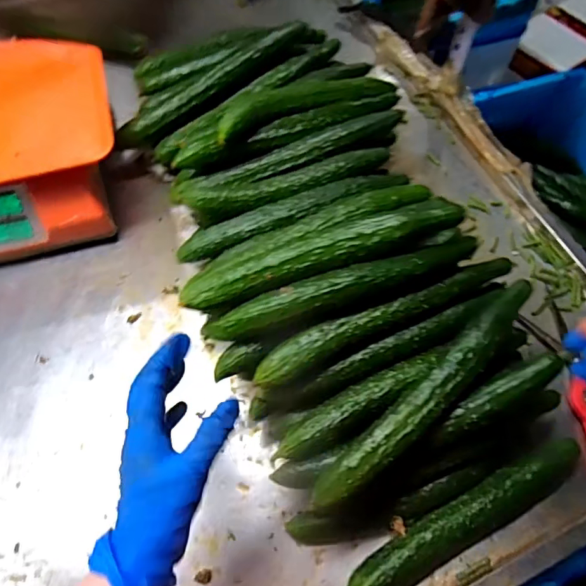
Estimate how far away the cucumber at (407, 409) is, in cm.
39.9
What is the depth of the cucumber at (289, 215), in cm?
52.4
